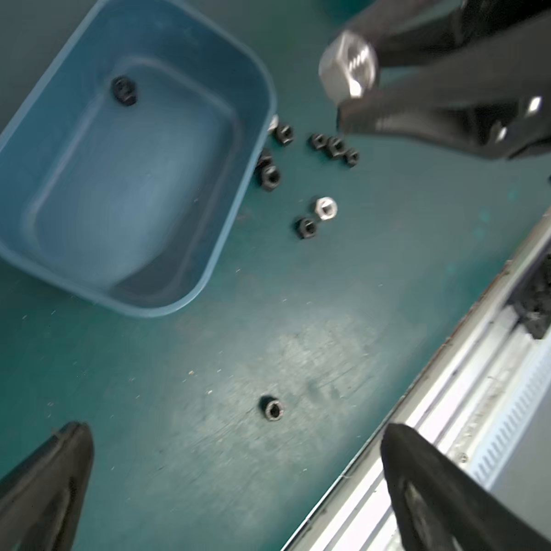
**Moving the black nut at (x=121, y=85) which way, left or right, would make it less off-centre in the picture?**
Right

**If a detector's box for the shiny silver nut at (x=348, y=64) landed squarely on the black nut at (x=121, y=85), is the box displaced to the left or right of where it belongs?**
Left

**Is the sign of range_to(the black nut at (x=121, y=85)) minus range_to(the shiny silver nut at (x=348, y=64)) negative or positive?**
Positive

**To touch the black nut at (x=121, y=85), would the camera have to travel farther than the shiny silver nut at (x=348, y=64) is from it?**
Yes

